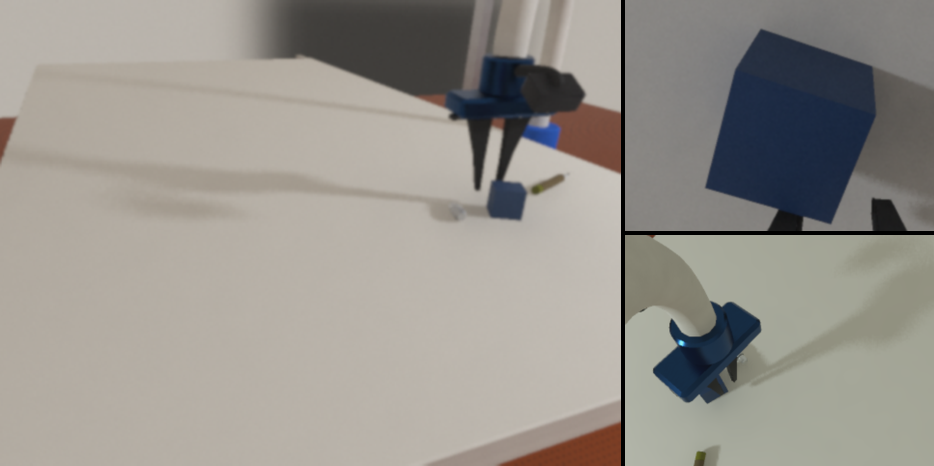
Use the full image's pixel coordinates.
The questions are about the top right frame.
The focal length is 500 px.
The cube seen at column 793, row 127 sits 14.2 centimetres from the camera.
The scene depth at point column 911, row 167 is 18.8 centimetres.
When point column 815, row 66 and point column 697, row 129 are compared by camera distance, the farther is point column 697, row 129.
In camera coordinates, point column 775, row 45 has a depth of 16.3 centimetres.
Point column 775, row 45 lies at a distance from the cube seen at column 793, row 127 of about 3.4 centimetres.
The distance separating point column 697, row 129 and point column 815, row 66 is roughly 5.9 centimetres.
